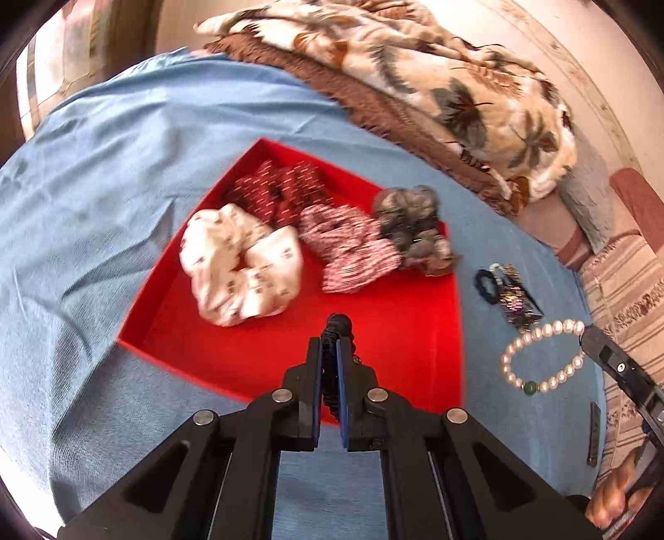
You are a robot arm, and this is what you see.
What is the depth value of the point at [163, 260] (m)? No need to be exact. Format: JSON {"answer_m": 0.13}
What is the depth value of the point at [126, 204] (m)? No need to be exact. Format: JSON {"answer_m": 0.17}
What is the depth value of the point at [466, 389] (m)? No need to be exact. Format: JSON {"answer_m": 0.21}
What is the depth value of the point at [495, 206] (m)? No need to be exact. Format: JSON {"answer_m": 0.49}
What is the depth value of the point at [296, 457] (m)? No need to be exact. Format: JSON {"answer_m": 0.13}
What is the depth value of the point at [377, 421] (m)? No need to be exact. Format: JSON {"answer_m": 0.07}
